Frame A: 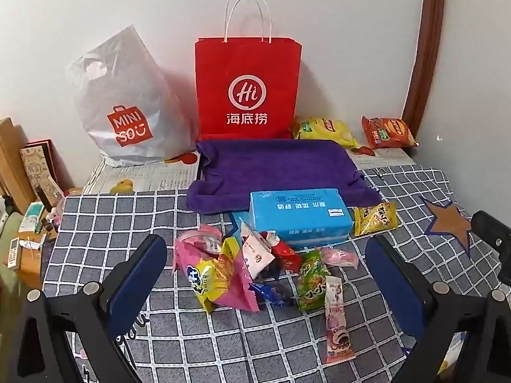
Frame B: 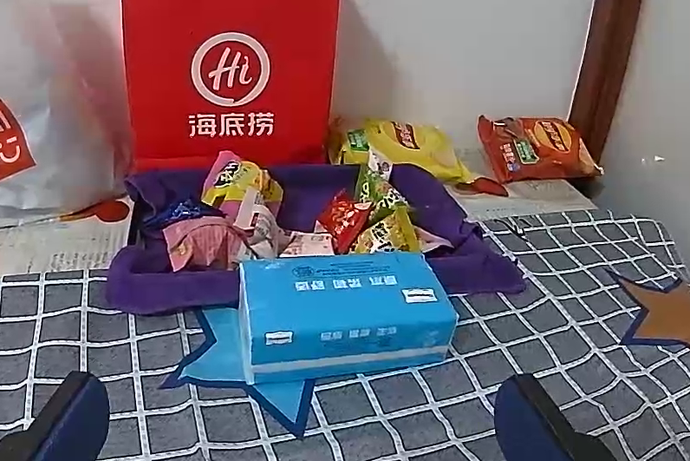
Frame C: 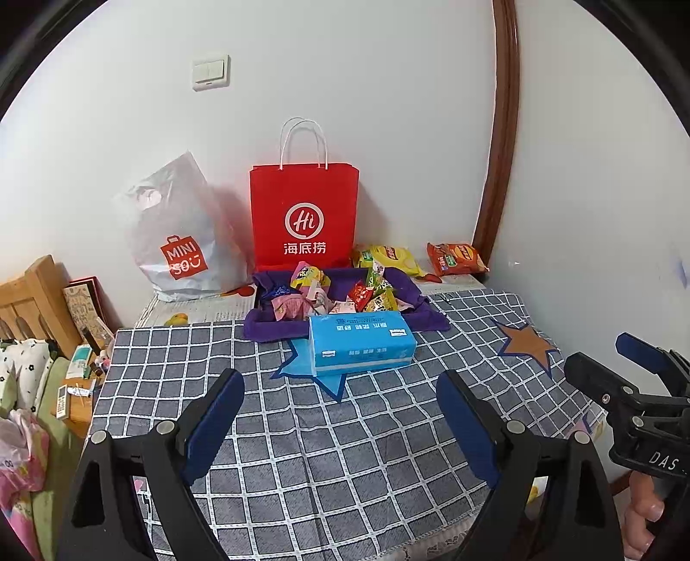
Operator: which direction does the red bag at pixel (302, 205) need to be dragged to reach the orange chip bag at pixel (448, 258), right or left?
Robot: Right.
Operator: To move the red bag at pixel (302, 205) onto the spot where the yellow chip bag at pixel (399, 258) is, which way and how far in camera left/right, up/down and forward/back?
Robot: 235 mm right, 88 mm down, 156 mm forward.
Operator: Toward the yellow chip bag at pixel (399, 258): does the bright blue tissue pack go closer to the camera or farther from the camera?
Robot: Farther.
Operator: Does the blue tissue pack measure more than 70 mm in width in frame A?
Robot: Yes.
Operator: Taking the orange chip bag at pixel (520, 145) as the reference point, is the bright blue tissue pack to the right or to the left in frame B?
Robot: Left.
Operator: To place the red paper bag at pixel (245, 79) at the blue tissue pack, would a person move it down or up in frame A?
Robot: Down.
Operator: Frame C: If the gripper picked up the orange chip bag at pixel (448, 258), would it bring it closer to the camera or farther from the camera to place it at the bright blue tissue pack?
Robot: Closer.
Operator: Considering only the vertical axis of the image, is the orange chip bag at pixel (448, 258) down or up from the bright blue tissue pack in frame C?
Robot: Up.
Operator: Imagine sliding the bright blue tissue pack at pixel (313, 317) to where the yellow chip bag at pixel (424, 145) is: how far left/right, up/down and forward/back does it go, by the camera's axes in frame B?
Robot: 154 mm right, 174 mm up, 317 mm forward.
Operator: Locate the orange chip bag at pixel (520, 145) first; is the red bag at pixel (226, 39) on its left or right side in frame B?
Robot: Left.
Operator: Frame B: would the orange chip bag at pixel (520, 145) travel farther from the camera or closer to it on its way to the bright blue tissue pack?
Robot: Closer.
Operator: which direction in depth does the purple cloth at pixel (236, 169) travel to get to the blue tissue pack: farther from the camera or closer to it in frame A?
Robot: Closer.
